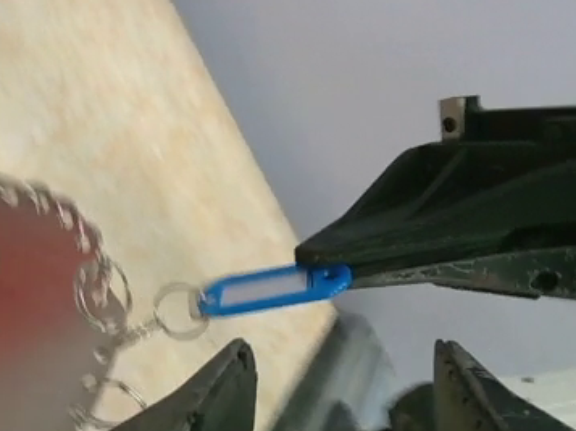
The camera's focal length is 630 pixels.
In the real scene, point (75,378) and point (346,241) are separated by 0.219 m, point to point.
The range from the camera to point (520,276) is 0.201 m.
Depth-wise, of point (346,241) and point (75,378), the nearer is point (346,241).
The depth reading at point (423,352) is 0.831 m.
